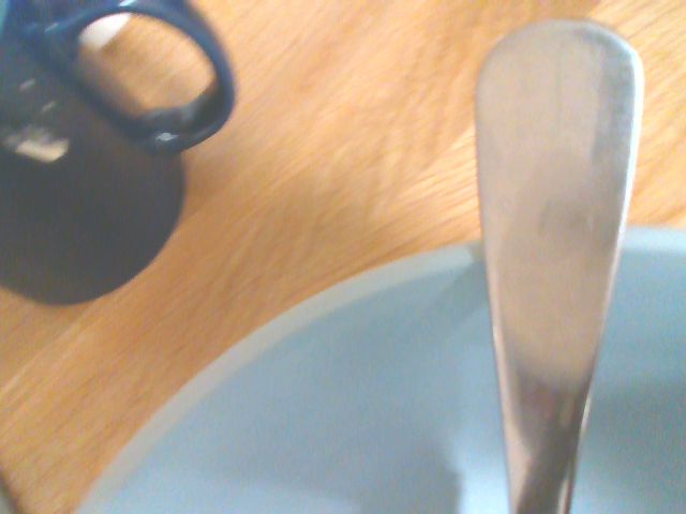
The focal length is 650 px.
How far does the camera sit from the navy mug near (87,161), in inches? About 7.6 in.
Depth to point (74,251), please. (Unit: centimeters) The camera is 21.0 cm from point (74,251).
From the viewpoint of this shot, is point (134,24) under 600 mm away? Yes
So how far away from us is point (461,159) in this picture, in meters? Roughly 0.227 m from the viewpoint.
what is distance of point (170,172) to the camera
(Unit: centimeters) It's about 23.7 cm away.
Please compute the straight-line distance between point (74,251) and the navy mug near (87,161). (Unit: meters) Straight line: 0.033 m.
